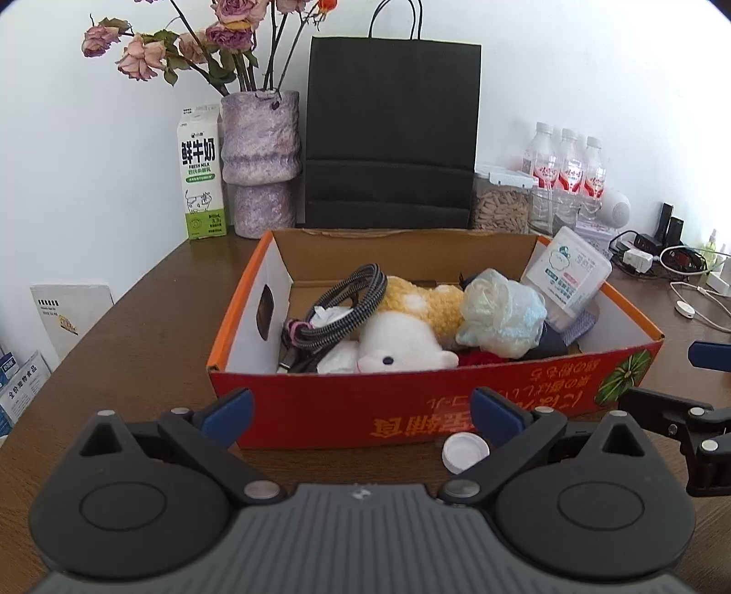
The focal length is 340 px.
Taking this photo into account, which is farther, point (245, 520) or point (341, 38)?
point (341, 38)

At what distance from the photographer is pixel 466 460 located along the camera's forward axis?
18.5 cm

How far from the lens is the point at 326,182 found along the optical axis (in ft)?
1.60

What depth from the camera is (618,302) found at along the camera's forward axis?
251 millimetres

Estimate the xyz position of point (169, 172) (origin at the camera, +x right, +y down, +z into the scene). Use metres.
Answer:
(-0.394, -0.271, 0.576)

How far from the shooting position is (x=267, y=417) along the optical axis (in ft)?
0.59

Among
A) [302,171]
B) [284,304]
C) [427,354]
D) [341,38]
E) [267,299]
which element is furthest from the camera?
[302,171]

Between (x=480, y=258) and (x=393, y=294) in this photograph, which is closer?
(x=393, y=294)

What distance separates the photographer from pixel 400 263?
38.7cm

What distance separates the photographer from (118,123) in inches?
20.10

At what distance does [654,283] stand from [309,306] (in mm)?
603

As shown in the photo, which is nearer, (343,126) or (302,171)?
(343,126)

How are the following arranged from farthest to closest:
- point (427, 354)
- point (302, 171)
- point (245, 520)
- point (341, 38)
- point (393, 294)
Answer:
point (302, 171), point (341, 38), point (393, 294), point (427, 354), point (245, 520)

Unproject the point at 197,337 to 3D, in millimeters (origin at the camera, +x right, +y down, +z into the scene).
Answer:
(-163, 31, 307)

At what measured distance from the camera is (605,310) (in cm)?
26.8

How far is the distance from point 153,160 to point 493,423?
0.74 meters

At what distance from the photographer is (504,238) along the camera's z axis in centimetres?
38.1

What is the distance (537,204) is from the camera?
481mm

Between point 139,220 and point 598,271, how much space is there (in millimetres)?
816

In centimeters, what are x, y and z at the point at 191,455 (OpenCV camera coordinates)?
(-4.0, 3.5, 6.7)

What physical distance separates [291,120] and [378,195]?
0.18 meters

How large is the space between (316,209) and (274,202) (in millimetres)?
72

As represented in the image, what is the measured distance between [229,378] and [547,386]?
189mm
